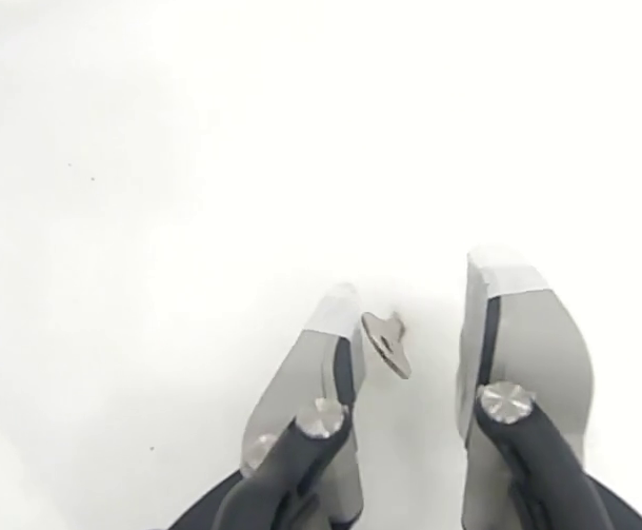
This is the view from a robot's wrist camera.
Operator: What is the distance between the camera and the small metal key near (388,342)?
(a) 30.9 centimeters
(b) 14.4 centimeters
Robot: b
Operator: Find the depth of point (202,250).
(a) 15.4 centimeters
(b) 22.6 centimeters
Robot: a
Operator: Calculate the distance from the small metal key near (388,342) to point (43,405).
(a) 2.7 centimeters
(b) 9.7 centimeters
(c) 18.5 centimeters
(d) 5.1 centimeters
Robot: b
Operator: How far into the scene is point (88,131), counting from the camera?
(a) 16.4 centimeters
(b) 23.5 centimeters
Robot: a
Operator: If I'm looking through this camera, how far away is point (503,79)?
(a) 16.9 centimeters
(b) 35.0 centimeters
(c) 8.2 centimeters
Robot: a
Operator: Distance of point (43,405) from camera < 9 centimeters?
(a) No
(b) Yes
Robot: a
